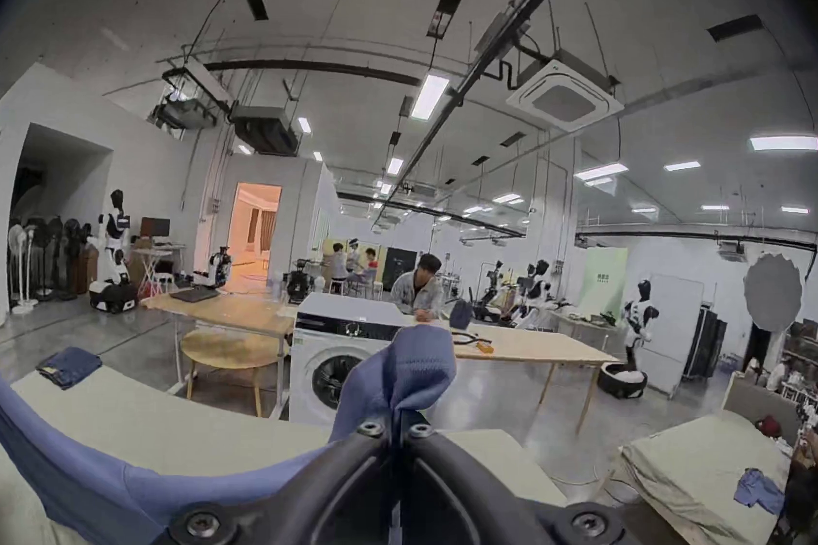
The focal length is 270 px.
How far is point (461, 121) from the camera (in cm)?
630.2
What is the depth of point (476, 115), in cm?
579.9
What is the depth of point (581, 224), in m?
8.03
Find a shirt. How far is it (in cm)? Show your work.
Location: (429, 299)
Edge pixels: (391, 290), (442, 294)
Apparent size = sqrt((442 - 391)^2 + (294 - 290)^2) = 51 px
Physical size ≈ 48.4 cm
Depth = focal length * physical size / apparent size = 270 * 48.4 / 51 = 256.2 cm
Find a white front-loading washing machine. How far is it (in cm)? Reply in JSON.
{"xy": [338, 330], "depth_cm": 132.6}
